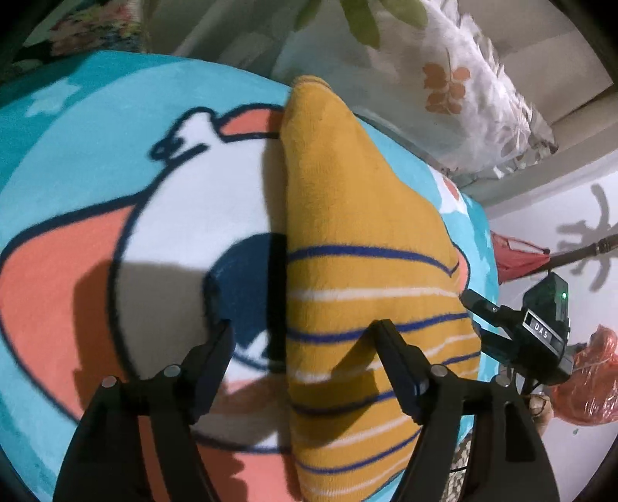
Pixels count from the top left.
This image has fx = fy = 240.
Comparing point (350, 197) and the leaf-print pillow at (444, 77), the smaller distance from the camera belongs to point (350, 197).
Of the mustard-yellow garment at (359, 247) and point (289, 60), the one nearer the lens is the mustard-yellow garment at (359, 247).
From the viewpoint of this photo, point (335, 316) is 0.109 metres away.
The depth of point (113, 196) is 0.099 metres.
